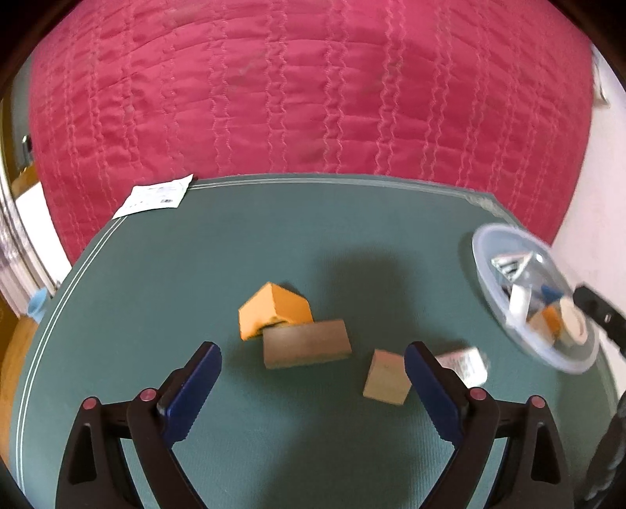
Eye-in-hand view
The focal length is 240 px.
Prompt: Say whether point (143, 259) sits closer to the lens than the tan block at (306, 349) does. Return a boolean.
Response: false

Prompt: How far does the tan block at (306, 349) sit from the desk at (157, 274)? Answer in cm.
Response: The distance is about 18.3 cm.

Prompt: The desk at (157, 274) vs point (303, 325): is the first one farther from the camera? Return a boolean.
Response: true

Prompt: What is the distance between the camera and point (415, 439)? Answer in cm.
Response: Somewhere near 12.0 cm.

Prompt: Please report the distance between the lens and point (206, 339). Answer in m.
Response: It's 0.172 m away.

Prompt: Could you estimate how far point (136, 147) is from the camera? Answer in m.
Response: I'd estimate 0.330 m.

